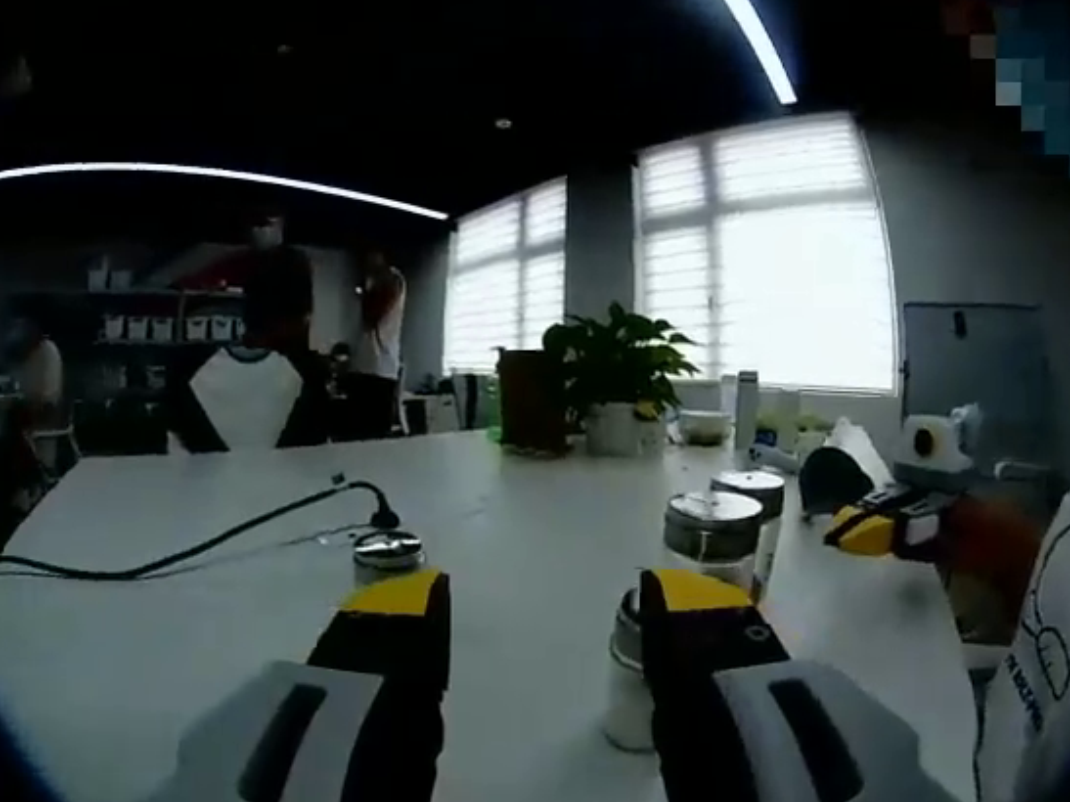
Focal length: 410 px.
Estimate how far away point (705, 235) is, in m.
2.459
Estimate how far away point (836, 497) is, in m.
0.443
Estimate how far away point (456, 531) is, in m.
0.470
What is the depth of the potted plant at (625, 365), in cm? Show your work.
Actual size ≈ 34.2 cm
Opposite edges: (608, 321), (657, 449)
Size in pixels = √((657 − 608)² + (449 − 321)²) = 137 px
Distance = focal length × actual size / size in pixels = 410 × 34.2 / 137 = 102.4 cm
